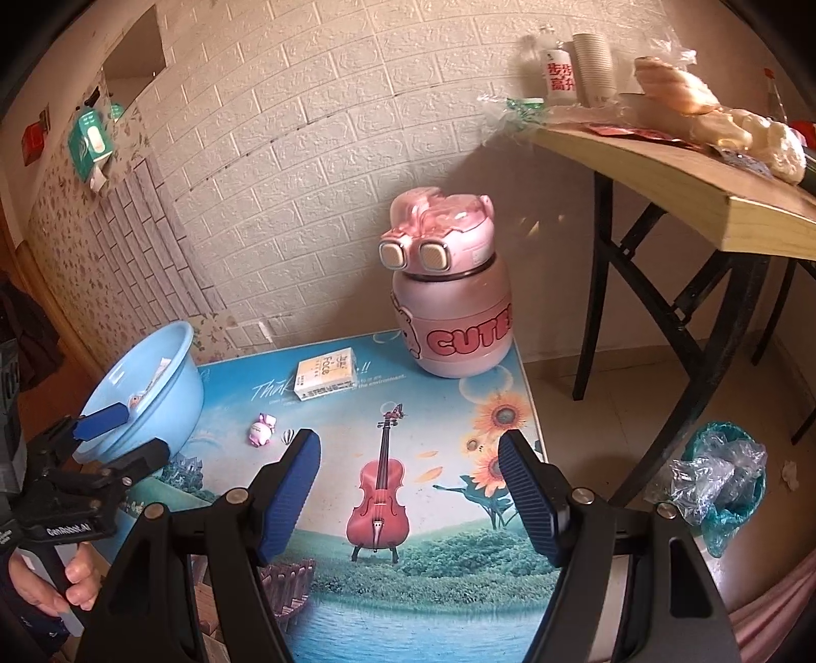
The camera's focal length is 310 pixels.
Input: What's the big pink bear bottle's width?
Output: roughly 9.6 centimeters
Input: Which is the closer of the two, the big pink bear bottle or the small pink toy seen at [261, 431]?
Output: The big pink bear bottle is closer to the camera.
